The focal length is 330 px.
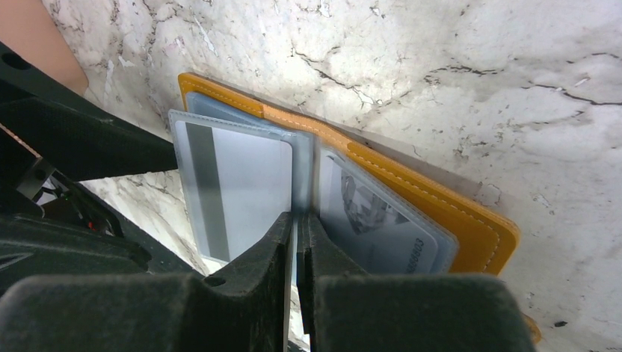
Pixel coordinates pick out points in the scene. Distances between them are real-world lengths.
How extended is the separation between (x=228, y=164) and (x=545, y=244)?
0.397ft

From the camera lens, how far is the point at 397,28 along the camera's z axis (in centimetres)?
9.2

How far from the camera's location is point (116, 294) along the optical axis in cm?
3.2

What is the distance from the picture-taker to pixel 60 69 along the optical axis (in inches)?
9.26

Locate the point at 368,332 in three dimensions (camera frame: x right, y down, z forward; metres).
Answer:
(0.005, 0.014, 0.030)

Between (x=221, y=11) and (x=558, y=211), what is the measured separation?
0.136 metres

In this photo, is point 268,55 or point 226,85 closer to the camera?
point 268,55

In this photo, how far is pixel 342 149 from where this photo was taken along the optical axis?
0.115 meters

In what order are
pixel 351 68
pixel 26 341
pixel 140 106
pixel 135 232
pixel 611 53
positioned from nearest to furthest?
pixel 26 341 < pixel 611 53 < pixel 351 68 < pixel 140 106 < pixel 135 232

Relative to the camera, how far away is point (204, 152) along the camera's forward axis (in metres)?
0.146

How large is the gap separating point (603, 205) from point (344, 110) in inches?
3.06

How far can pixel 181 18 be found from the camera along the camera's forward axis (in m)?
0.148

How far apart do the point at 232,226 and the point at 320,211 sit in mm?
57

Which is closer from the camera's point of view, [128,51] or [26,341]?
[26,341]

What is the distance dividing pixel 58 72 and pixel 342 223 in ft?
0.795

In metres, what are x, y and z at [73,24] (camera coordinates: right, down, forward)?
(-0.161, -0.103, 0.219)

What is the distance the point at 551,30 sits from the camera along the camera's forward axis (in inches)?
2.84

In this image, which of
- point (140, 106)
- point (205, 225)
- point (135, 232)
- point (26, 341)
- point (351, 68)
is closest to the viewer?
point (26, 341)

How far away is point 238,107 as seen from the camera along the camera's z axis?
0.141 m

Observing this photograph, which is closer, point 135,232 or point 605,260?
point 605,260

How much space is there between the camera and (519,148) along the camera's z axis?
8.6cm

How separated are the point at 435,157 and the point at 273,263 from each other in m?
0.059

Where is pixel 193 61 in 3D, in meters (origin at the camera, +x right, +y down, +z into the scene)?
(-0.057, -0.055, 0.157)
